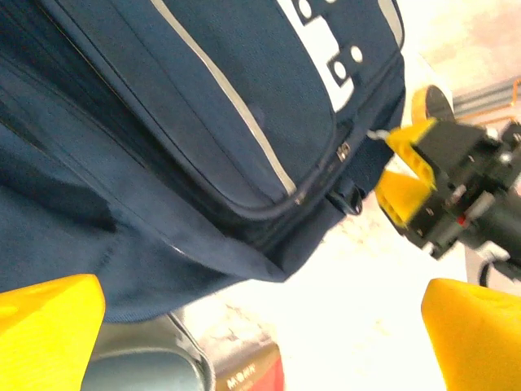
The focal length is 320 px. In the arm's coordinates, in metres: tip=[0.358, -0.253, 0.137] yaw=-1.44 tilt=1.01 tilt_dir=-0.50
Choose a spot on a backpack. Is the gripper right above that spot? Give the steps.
Backpack: at (187, 148)
Where the gripper would land: (143, 282)
Error right in the image ~ 0.006 m
Error up in the image ~ 0.066 m
Image right, in the arm's axes = (cos(yaw), sin(yaw)) = (cos(-1.44), sin(-1.44)) = (0.130, -0.991)
Image up, in the arm's axes = (-sin(yaw), cos(yaw)) = (0.991, 0.130)
Move = error right * image right + error up * image up = 0.006 * (0.130, -0.991) + 0.066 * (0.991, 0.130) = (0.066, 0.003) m
New position = tip + move = (0.358, -0.253) + (0.066, 0.003) = (0.424, -0.250) m
Length of the move = sqrt(0.066**2 + 0.003**2) = 0.066 m
Lined up (within 0.02 m)? 0.066 >= 0.02, so no
